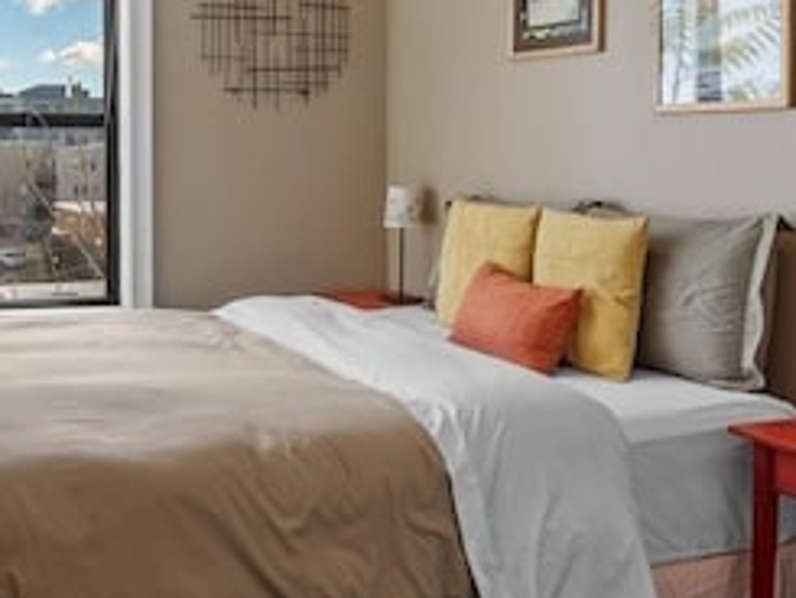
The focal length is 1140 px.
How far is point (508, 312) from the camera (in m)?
3.055
